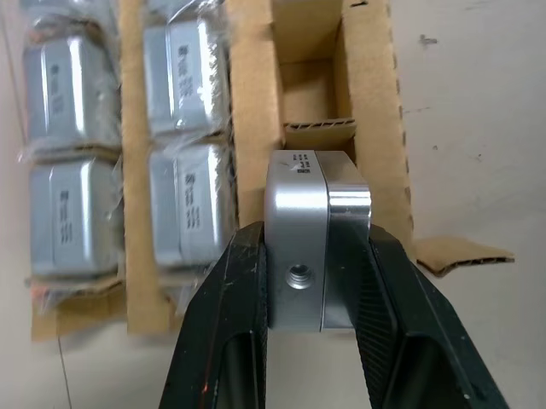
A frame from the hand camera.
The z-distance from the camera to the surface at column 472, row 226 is 14.8 cm.
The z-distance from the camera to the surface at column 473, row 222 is 14.8 cm.
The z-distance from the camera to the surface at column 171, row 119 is 11.5 cm.
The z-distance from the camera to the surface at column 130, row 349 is 14.8 cm.
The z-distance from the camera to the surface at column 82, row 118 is 12.0 cm.
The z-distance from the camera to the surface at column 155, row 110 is 11.6 cm.
